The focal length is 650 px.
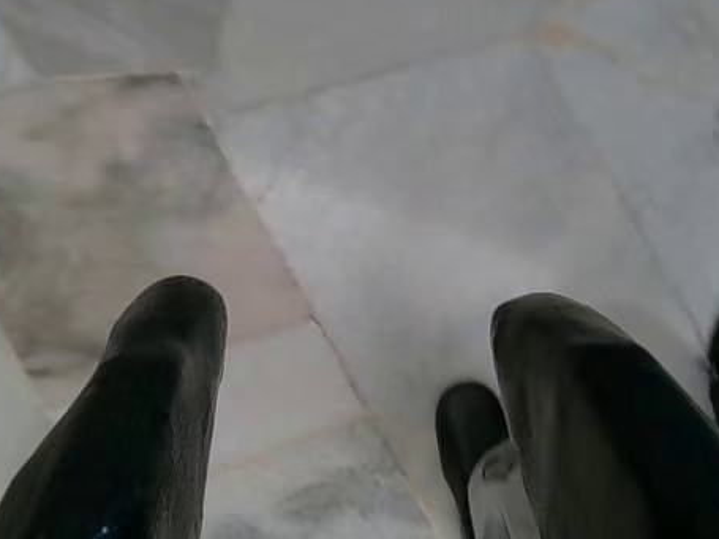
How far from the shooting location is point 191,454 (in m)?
0.074

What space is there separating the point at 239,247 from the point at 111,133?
0.182 metres

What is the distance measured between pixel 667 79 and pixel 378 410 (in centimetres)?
42.6

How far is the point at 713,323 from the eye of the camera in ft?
2.120

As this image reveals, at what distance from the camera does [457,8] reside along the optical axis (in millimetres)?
653

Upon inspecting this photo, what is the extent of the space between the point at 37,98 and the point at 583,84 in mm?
562

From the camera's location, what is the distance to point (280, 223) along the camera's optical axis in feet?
2.138

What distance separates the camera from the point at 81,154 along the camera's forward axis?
26.12 inches

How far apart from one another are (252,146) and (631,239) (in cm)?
38.5

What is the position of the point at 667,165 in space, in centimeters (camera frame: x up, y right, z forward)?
(10.0, 29.7, 64.7)

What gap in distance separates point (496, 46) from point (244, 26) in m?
0.254

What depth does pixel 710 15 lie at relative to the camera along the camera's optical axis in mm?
648

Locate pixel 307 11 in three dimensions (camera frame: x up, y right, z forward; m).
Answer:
(0.260, -0.053, 0.656)

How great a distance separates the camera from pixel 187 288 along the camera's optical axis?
0.310 feet

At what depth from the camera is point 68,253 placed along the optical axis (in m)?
0.663

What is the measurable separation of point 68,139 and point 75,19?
0.128 metres

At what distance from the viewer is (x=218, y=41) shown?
65.8 centimetres

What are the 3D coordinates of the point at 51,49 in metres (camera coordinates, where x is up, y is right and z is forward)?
(0.235, -0.329, 0.672)
